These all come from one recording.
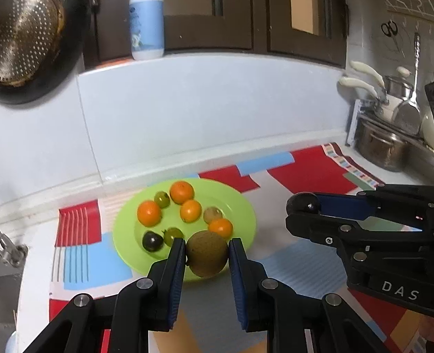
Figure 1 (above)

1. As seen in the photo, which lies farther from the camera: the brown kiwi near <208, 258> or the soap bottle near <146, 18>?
soap bottle
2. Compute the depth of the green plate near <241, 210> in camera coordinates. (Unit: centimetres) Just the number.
33.0
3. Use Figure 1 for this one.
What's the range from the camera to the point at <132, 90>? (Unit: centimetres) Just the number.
31.0
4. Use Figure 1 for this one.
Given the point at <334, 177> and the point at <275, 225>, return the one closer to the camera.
point at <275, 225>
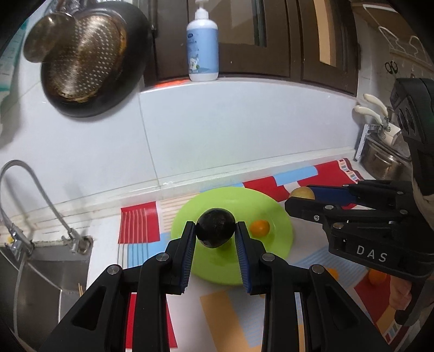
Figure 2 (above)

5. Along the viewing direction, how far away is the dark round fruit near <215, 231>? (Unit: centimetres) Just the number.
10.8
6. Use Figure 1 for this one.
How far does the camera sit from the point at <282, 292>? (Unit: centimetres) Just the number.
7.2
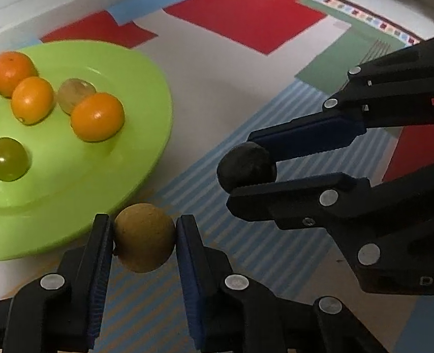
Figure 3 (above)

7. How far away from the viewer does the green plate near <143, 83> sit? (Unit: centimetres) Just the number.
21.7
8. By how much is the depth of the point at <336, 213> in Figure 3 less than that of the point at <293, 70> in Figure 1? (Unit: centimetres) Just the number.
32.1
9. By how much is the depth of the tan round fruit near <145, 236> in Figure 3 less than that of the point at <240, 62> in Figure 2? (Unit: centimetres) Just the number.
18.9
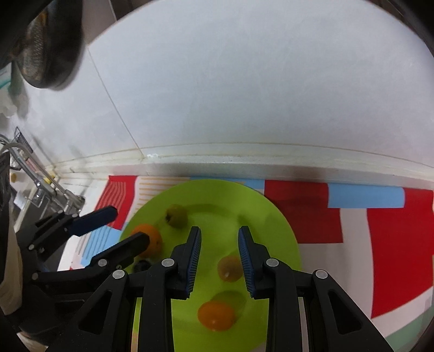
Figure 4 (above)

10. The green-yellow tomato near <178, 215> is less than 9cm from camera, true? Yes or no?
no
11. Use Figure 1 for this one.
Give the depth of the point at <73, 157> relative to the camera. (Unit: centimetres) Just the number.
31.3
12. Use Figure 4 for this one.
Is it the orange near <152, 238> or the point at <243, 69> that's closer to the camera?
point at <243, 69>
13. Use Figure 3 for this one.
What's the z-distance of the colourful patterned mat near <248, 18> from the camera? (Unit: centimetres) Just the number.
33.4
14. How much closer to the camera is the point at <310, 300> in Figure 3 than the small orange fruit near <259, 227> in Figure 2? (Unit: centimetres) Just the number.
11.8
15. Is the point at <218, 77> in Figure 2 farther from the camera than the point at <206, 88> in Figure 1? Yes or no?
no
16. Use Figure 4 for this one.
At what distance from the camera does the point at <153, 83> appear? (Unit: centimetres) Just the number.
14.4
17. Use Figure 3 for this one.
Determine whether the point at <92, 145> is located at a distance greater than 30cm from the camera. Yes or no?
no
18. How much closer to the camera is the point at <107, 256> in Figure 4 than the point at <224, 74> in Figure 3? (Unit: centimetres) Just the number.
17.1
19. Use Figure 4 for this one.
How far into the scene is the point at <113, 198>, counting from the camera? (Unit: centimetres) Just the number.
25.4
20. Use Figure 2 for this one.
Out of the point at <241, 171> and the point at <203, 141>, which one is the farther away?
point at <241, 171>
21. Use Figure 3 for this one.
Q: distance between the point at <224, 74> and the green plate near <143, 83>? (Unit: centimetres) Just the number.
7.6
